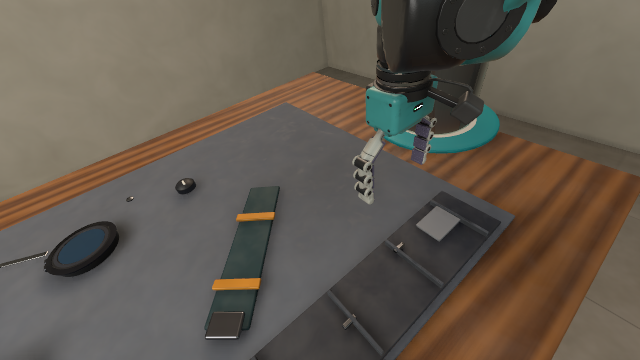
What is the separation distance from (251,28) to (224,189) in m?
2.546

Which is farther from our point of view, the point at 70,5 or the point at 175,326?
the point at 70,5

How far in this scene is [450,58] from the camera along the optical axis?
0.558 ft

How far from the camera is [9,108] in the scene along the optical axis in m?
1.848

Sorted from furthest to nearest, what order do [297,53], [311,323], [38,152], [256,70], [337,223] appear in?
1. [297,53]
2. [256,70]
3. [38,152]
4. [337,223]
5. [311,323]

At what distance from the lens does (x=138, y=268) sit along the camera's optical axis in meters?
0.511

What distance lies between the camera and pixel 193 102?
8.514 ft

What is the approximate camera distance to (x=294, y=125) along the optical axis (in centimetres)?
85.5

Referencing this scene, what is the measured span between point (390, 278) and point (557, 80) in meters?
2.095

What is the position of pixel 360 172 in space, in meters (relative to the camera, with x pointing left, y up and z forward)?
(-0.055, 0.010, 0.347)

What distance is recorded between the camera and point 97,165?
33.39 inches

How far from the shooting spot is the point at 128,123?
7.660 feet

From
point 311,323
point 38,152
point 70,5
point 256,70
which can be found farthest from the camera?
point 256,70

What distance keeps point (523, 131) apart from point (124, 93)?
3.213 metres

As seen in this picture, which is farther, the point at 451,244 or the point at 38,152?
the point at 38,152

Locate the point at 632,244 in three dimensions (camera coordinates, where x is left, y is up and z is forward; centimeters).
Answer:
(-142.2, -29.4, 117.1)

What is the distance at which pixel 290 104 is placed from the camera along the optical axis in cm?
97.8

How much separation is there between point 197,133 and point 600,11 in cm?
217.6

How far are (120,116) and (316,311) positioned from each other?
268.2 cm

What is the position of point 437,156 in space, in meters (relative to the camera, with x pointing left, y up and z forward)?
(-0.303, 0.061, 0.663)

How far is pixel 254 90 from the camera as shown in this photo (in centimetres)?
294.0

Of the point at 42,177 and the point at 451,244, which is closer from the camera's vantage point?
the point at 451,244

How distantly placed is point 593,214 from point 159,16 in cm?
284.7
